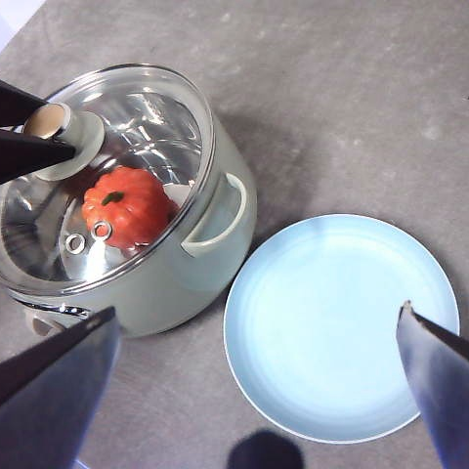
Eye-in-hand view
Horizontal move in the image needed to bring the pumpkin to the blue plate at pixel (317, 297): right.
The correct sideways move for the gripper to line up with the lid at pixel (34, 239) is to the left.
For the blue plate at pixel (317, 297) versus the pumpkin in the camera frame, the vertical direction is down.
